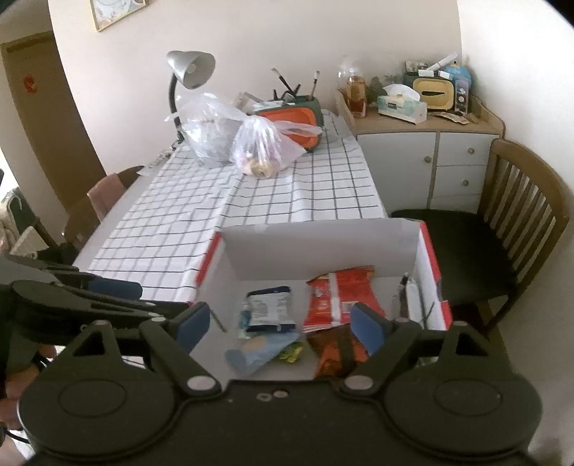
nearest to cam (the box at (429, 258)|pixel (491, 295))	The box at (429, 258)
